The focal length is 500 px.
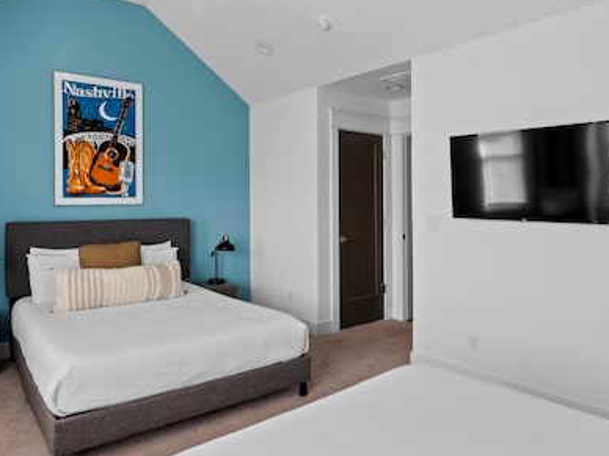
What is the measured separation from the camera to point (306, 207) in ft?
15.8

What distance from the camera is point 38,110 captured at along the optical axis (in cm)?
415

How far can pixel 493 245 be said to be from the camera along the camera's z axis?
337cm

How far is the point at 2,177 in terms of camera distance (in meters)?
4.04

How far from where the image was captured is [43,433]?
2737mm

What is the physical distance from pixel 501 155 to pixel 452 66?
772 millimetres

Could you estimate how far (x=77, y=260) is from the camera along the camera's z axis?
4085 mm

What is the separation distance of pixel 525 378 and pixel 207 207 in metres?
3.31

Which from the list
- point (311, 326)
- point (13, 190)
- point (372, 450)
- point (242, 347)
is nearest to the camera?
point (372, 450)

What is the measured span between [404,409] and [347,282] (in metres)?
3.30

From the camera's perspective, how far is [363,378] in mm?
3779

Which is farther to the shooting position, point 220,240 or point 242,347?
point 220,240

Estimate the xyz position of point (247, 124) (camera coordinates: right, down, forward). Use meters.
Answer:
(-0.65, -1.17, 5.49)

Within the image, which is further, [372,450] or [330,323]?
[330,323]

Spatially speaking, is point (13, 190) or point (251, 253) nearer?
point (13, 190)

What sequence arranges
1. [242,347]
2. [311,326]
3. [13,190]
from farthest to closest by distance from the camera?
[311,326], [13,190], [242,347]

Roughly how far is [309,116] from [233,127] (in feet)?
3.45

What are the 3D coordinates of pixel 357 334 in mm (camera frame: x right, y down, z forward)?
(513, 1040, 4943)

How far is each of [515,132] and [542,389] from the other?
1616 mm

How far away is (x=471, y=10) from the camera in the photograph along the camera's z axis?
3126 mm

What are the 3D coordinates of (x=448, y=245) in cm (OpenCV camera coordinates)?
(104, 12, 365)

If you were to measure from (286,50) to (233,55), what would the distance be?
702mm

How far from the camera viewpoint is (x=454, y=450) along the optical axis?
1.56 metres
